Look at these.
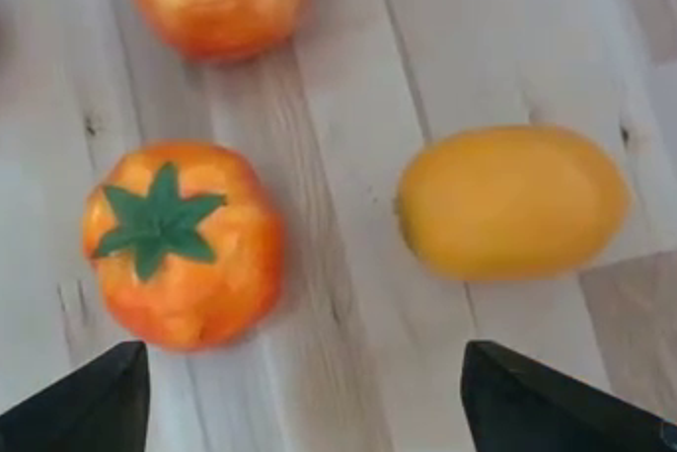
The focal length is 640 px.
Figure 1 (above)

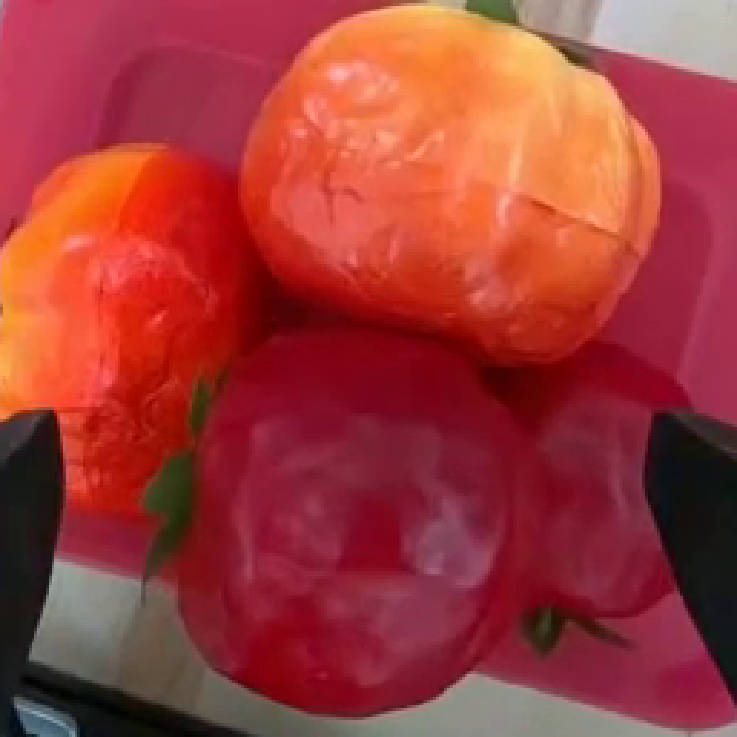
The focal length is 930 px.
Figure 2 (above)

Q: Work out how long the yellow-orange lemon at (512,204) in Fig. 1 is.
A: About 78 mm
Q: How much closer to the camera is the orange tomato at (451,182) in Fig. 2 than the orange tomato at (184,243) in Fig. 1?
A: 70 mm
